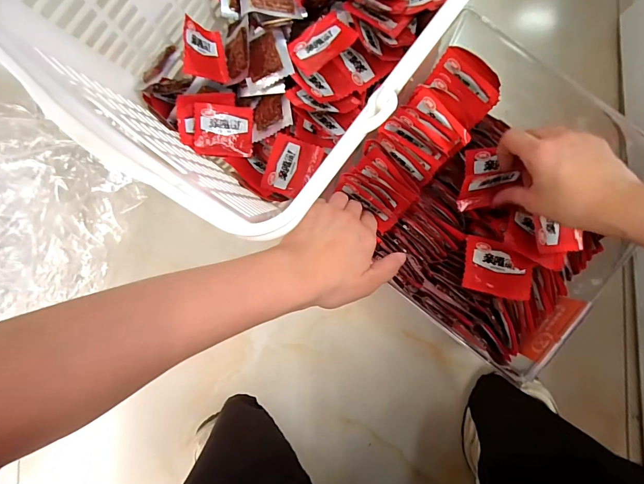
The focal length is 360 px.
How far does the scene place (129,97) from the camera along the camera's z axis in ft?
1.34

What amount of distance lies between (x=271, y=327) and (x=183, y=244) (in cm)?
16.5

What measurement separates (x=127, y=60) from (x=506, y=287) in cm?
48.3

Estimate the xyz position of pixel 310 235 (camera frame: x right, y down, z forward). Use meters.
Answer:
(-0.010, -0.005, 0.283)

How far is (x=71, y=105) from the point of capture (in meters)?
0.26

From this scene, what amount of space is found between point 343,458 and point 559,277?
1.128 ft

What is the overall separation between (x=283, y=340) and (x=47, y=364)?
1.058ft

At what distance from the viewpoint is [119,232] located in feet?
1.55

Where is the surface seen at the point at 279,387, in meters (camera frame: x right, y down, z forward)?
(-0.057, 0.195, 0.478)

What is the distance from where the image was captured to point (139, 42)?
15.51 inches

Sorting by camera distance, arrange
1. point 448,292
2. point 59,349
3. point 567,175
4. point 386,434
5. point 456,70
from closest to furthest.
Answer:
point 59,349
point 567,175
point 456,70
point 448,292
point 386,434

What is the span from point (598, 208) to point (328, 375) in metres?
0.35

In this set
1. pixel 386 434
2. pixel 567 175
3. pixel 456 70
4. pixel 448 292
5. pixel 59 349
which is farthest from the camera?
pixel 386 434

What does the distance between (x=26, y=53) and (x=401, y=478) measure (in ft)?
1.90

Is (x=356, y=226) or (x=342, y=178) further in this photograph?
(x=342, y=178)

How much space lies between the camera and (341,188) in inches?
14.72

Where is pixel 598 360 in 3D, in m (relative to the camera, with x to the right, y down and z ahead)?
(0.352, 0.151, 0.458)

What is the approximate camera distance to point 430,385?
1.515ft

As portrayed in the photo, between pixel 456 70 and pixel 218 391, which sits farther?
pixel 218 391

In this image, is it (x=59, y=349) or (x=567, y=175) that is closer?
(x=59, y=349)

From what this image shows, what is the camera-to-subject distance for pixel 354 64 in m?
0.41

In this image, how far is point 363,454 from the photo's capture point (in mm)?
464

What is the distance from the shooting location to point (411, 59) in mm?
254
